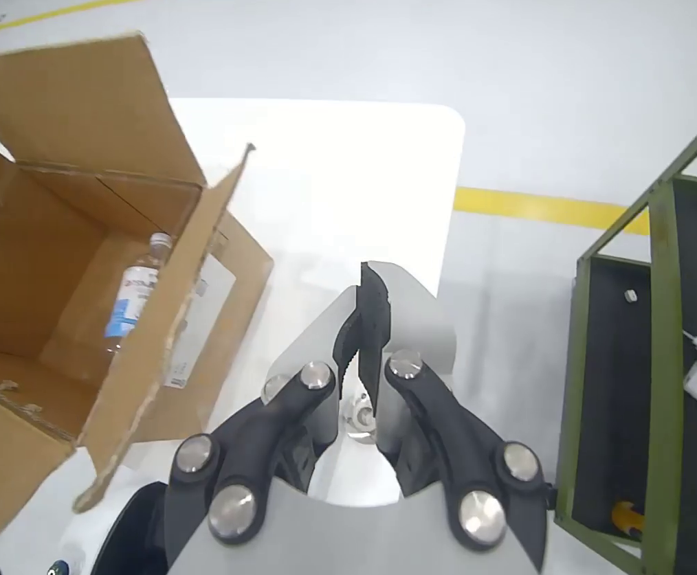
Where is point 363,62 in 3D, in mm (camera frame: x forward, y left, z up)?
(1500, -61, 1055)

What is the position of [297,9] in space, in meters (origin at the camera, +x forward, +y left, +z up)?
(1.748, 0.288, 1.532)

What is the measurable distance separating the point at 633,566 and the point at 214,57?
237.6 centimetres

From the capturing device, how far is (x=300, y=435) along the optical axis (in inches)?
3.18

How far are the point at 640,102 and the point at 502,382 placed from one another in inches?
49.79

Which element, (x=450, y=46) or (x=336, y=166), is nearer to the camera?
(x=336, y=166)

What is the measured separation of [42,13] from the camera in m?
2.430

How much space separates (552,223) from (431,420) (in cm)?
119.2

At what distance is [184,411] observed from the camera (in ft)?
1.138

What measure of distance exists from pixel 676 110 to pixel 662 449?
1425 mm

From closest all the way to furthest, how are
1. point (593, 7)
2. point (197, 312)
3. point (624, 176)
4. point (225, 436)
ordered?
point (225, 436) < point (197, 312) < point (624, 176) < point (593, 7)

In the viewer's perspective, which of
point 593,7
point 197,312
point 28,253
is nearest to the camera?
point 197,312

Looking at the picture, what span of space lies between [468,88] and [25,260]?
152.4cm

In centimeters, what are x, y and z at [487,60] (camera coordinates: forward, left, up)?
(137.3, -60.1, 100.5)

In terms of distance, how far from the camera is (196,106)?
0.607m

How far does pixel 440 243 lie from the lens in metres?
0.416

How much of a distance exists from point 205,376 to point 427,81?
4.948 feet

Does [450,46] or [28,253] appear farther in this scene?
[450,46]

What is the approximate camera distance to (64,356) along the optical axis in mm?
463

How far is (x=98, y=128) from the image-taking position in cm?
29.0

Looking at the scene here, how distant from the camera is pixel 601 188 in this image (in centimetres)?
105.9

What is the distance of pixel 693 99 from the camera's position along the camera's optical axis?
112.0 cm

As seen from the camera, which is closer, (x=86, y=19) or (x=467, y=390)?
(x=467, y=390)
